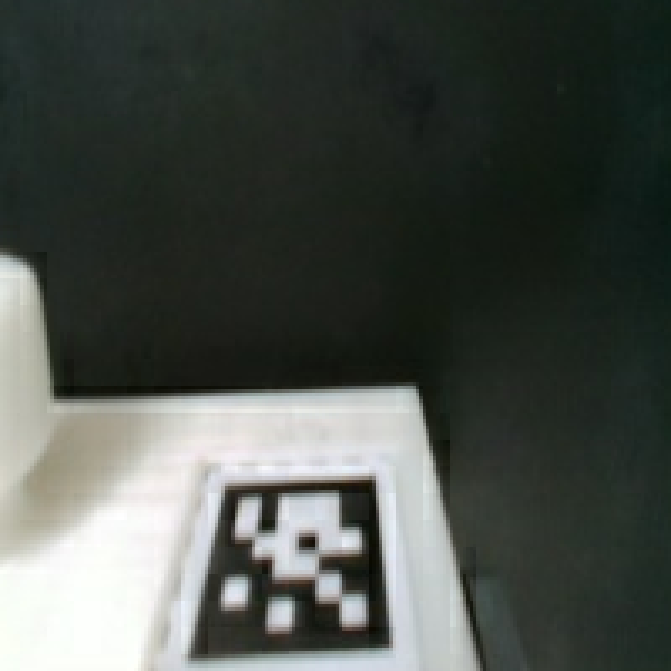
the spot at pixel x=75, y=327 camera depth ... 4 inches
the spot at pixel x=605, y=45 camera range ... 3 inches
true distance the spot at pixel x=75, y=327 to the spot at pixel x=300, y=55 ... 2 inches
